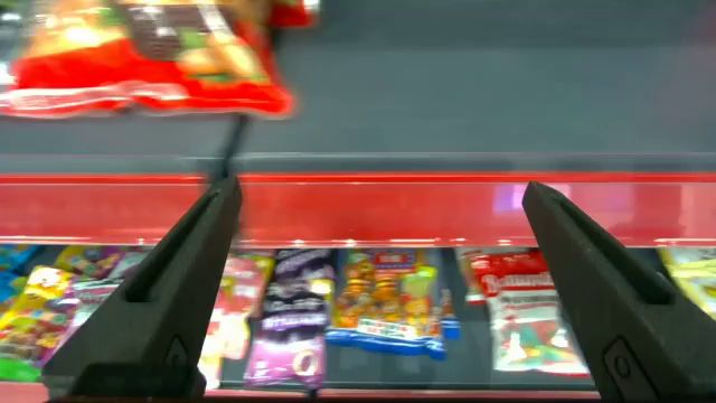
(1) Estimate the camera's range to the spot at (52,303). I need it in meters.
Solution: 0.49 meters
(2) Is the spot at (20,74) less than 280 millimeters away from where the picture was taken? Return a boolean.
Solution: True
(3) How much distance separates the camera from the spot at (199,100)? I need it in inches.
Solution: 8 inches
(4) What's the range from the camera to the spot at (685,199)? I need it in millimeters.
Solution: 160 millimeters
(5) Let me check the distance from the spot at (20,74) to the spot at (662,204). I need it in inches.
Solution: 12 inches
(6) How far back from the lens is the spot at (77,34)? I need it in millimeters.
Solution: 184 millimeters
